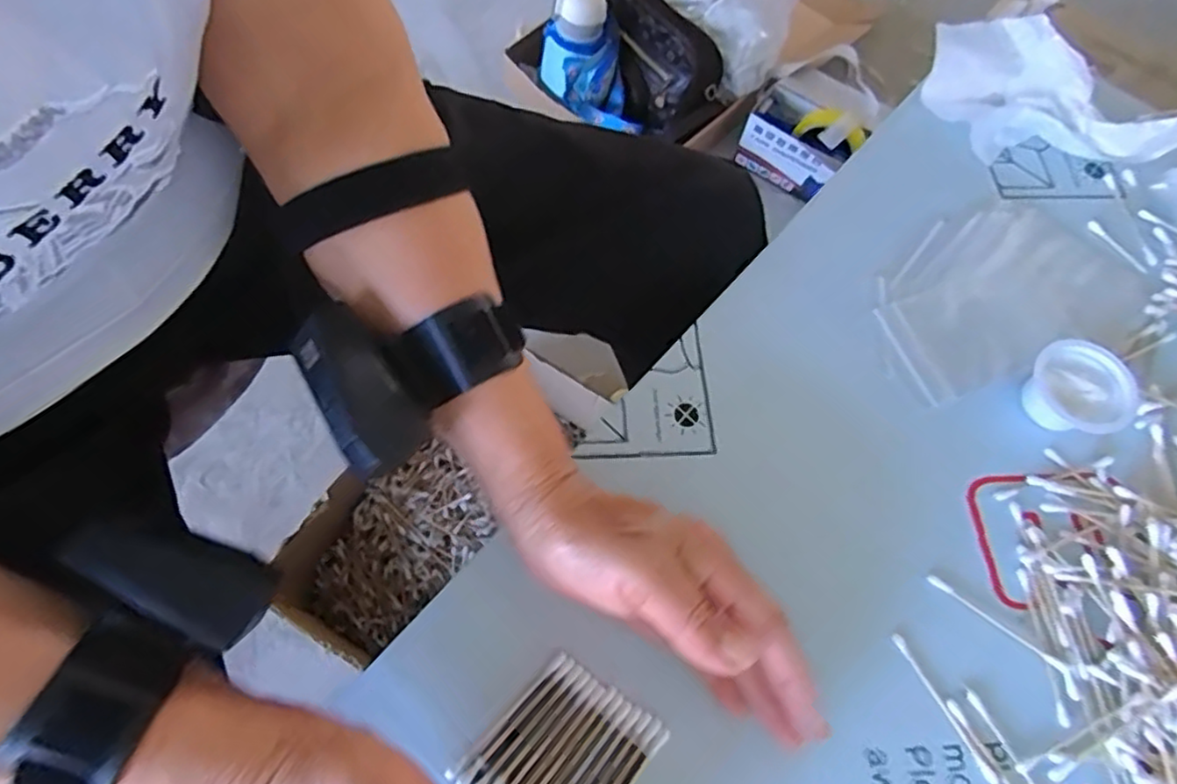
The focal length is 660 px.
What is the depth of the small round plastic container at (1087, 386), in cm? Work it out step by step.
Edge pixels: (1021, 391), (1139, 391)
Real size ≈ 6.7 cm
Size in the image = 1139 − 1021 = 118 px
Distance from the camera = focal length × real size ÷ size in the image = 660 × 6.7 ÷ 118 = 37.5 cm
